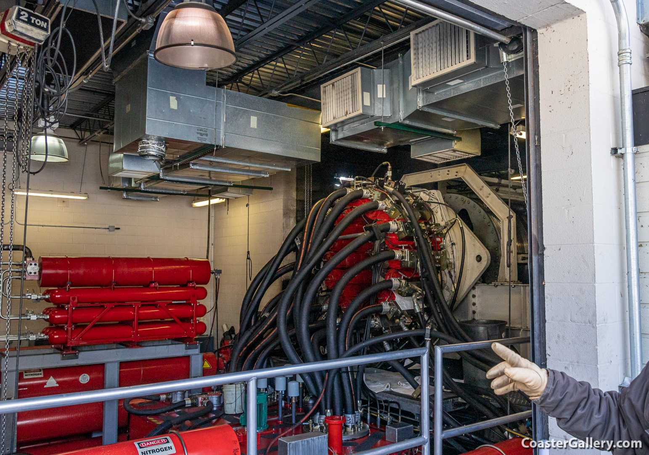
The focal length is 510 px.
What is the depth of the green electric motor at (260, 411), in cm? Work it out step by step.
Opposite edges: (257, 391), (257, 431)
Actual span ≈ 34.7 cm
Span in pixels = 431 − 391 = 40 px
Depth = focal length × actual span / span in pixels = 510 × 34.7 / 40 = 442.4 cm
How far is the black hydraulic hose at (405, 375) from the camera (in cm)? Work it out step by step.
Opposite edges: (391, 360), (418, 387)
Actual span ≈ 31.8 cm
Span in pixels = √((418 − 391)² + (387 − 360)²) = 38 px
Depth = focal length × actual span / span in pixels = 510 × 31.8 / 38 = 426.8 cm
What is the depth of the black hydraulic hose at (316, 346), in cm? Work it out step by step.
Opposite edges: (319, 330), (319, 360)
Actual span ≈ 30.1 cm
Span in pixels = 360 − 330 = 30 px
Depth = focal length × actual span / span in pixels = 510 × 30.1 / 30 = 511.7 cm
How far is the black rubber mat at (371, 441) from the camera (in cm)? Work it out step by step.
Opposite edges: (357, 452), (382, 431)
Actual span ≈ 25.5 cm
Span in pixels = √((382 − 357)² + (452 − 431)²) = 33 px
Depth = focal length × actual span / span in pixels = 510 × 25.5 / 33 = 394.1 cm
